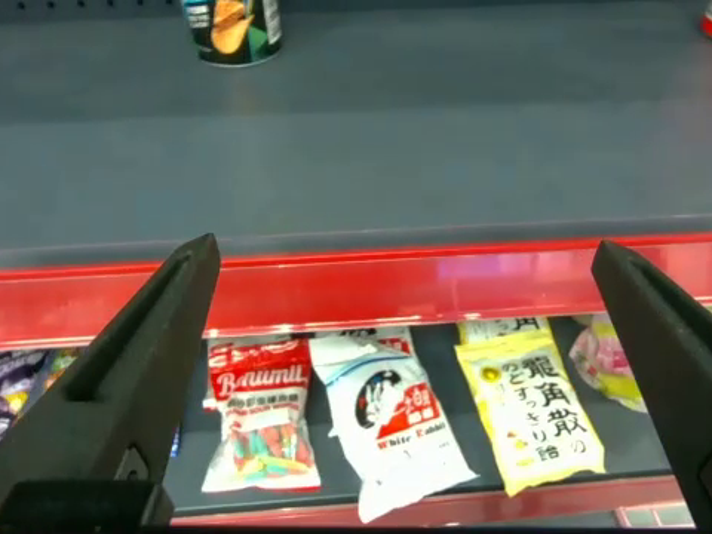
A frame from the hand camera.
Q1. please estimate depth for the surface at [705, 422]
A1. ~8.1 cm

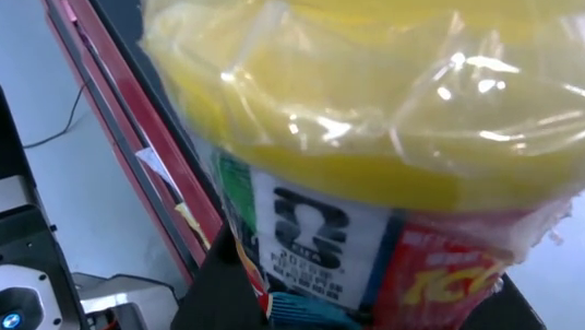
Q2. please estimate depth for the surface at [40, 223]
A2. ~45.7 cm

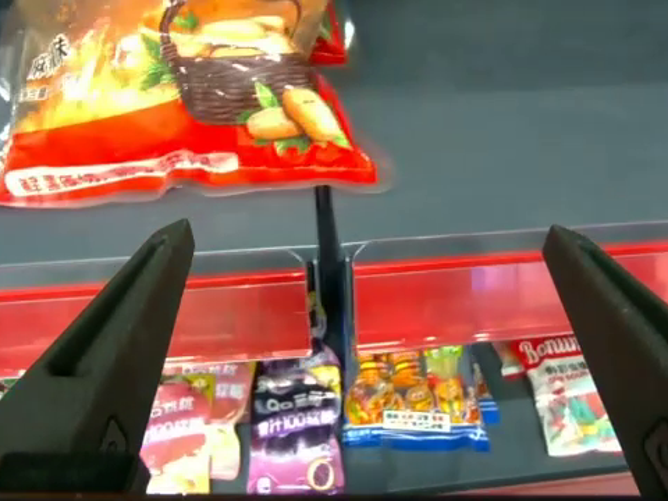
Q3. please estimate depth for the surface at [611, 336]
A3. ~9.5 cm

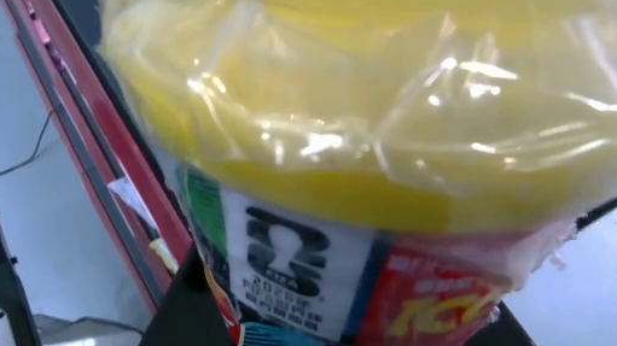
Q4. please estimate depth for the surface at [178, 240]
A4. ~34.3 cm

